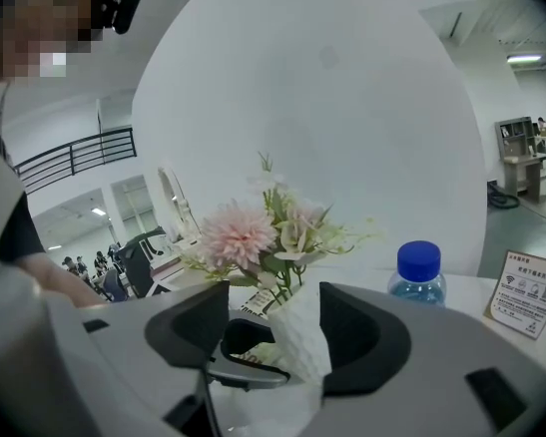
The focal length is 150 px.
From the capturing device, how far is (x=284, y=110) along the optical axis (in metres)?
0.35

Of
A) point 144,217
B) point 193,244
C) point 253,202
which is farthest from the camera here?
point 144,217

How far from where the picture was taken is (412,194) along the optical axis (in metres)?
0.25

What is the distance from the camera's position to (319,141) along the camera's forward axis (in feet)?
1.11

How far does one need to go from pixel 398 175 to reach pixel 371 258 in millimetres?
233

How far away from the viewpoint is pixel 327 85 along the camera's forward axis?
0.26 metres

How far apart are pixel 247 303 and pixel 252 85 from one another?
2.167 feet

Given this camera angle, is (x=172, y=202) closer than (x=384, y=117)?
No

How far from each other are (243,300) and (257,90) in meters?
0.64

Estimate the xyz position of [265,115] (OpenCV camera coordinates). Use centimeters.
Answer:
(-2.5, -31.4, 39.6)

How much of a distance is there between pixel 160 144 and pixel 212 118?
105.9cm

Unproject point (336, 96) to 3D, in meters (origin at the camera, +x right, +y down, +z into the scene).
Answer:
(0.146, -0.276, 0.263)

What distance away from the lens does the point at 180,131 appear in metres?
0.78

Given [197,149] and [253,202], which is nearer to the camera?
[253,202]

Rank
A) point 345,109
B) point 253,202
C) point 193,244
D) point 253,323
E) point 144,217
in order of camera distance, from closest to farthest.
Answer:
point 253,323 < point 345,109 < point 253,202 < point 193,244 < point 144,217

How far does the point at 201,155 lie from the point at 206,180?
137 millimetres

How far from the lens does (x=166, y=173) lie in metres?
1.10

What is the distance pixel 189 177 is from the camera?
907 millimetres

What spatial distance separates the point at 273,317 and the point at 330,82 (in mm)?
447

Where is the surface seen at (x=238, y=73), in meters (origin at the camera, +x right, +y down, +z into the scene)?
(-0.122, -0.500, 0.379)

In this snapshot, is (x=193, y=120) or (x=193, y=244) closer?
(x=193, y=120)

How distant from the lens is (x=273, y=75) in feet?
1.05

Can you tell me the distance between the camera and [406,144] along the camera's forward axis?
222 millimetres
